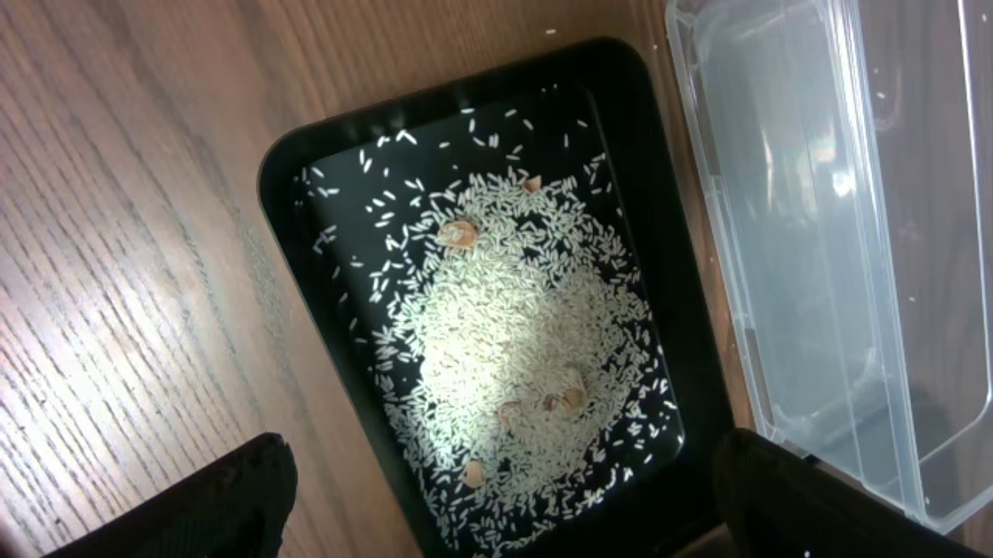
Compute the displacement from the fingertips to the rice-strewn black tray @ (584, 84) in the end-effector frame. (in mm) Return JSON. Positive means right and down and forward. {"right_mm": 46, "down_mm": -47, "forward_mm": 224}
